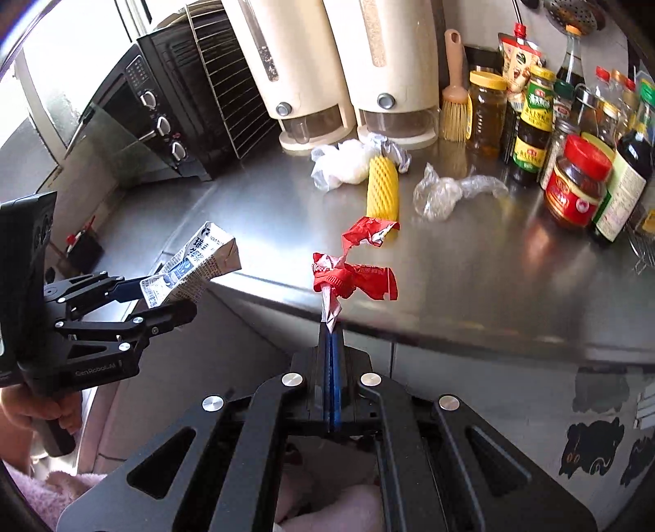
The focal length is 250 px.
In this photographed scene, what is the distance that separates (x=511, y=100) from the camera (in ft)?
0.78

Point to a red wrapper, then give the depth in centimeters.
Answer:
[354, 278], 13.8 centimeters

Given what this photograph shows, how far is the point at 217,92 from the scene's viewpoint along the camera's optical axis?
0.35 m

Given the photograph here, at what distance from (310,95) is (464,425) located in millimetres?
447

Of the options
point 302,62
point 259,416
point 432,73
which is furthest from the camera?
point 302,62

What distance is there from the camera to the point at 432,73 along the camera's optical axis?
266mm

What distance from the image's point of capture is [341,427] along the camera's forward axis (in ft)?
0.22

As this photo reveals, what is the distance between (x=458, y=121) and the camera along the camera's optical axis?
33.3 cm

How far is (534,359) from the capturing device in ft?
0.52

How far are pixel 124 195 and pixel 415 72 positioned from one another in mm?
900

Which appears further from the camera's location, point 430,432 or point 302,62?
point 302,62

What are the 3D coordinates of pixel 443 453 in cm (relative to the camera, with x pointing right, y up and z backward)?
(3.3, -5.2, -5.0)

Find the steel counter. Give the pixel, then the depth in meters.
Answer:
(471, 278), 0.220 meters

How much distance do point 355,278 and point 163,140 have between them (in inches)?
19.58

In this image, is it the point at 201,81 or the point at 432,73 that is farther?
the point at 201,81

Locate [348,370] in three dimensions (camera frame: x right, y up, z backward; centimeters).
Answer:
(0.8, -3.9, -9.0)

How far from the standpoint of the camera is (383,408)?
6.4 centimetres

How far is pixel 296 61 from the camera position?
29.4cm

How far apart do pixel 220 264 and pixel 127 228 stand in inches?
20.30
